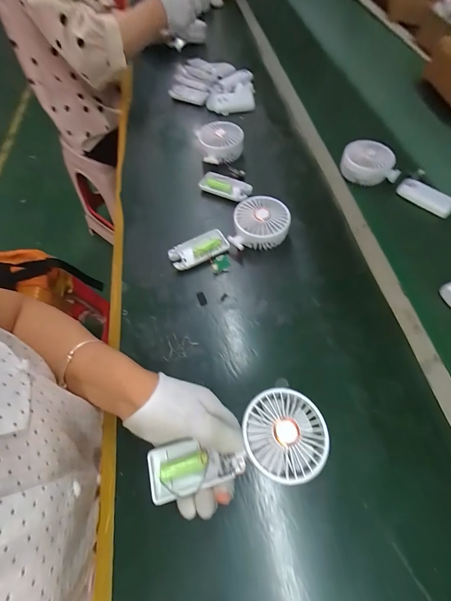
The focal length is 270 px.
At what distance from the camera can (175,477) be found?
0.877 ft

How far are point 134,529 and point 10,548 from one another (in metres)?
0.150

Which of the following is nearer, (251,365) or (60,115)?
(251,365)

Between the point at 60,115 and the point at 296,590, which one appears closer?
the point at 296,590

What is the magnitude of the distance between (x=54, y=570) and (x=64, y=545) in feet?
0.053

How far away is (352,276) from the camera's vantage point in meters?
0.394

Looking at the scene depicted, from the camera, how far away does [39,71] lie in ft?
2.242

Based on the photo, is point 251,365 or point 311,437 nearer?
point 311,437

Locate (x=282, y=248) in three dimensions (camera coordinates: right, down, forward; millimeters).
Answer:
(94, -87, 445)

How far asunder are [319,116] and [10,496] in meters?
1.520

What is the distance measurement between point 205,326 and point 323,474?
22.7 cm

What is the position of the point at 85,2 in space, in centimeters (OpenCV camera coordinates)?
(-26.7, -57.0, 51.2)

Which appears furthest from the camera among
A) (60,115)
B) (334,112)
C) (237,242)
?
(334,112)

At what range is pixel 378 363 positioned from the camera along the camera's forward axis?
339 mm

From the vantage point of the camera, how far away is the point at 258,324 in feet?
1.281

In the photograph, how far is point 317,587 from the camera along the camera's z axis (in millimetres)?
254

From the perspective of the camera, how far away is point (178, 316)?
0.399 meters

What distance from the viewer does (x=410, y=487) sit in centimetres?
28.2

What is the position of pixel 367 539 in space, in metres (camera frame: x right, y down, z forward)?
(0.143, 0.241, 0.270)

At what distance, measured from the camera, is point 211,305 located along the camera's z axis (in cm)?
40.3

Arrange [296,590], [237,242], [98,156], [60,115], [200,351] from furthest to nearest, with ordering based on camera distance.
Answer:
1. [98,156]
2. [60,115]
3. [237,242]
4. [200,351]
5. [296,590]

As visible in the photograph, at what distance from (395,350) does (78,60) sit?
0.798m

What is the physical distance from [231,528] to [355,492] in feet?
0.450
